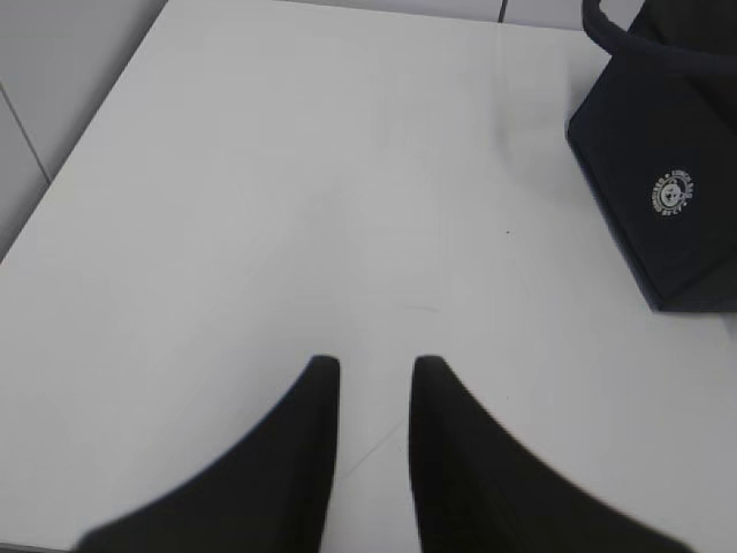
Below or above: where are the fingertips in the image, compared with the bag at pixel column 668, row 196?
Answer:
below
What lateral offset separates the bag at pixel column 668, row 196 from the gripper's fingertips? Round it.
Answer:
right by 21 cm
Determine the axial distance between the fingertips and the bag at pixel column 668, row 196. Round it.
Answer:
30 cm
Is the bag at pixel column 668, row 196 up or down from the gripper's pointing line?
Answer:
down
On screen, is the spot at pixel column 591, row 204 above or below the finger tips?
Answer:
above
